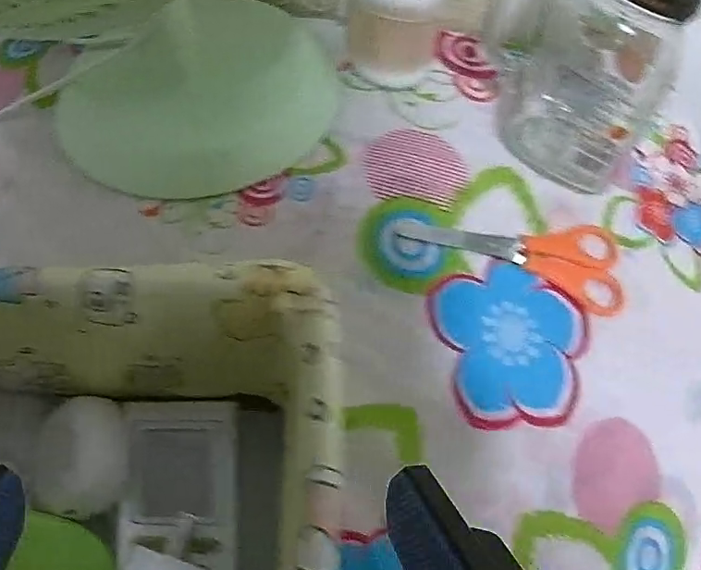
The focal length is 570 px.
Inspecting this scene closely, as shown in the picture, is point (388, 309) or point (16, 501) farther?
point (388, 309)

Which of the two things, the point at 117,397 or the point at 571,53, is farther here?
the point at 571,53

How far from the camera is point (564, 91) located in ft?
0.858

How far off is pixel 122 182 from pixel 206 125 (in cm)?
5.5

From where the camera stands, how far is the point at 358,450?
23.1cm

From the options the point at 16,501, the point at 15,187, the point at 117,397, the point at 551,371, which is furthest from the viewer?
the point at 15,187

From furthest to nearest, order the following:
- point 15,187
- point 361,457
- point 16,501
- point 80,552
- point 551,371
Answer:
point 15,187
point 551,371
point 361,457
point 80,552
point 16,501

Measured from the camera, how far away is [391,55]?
1.053ft

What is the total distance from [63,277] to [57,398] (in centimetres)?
9.4

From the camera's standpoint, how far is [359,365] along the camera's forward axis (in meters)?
0.249

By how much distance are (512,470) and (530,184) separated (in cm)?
15.8

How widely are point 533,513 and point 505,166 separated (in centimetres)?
18.6

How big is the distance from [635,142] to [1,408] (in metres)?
0.335

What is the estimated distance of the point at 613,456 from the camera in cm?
24.0

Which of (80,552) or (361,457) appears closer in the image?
(80,552)

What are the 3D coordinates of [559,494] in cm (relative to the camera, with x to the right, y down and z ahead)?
(9.7, 8.8, 22.9)

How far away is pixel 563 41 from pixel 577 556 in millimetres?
230

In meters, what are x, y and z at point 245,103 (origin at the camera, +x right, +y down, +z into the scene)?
(-0.053, -0.099, 0.296)

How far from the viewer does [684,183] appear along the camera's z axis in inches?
13.01

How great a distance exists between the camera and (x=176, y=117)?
0.941 feet

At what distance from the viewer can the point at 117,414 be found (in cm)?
19.4

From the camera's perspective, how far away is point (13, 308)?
0.497 ft

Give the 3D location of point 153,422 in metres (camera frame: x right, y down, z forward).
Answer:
(-0.073, 0.051, 0.199)
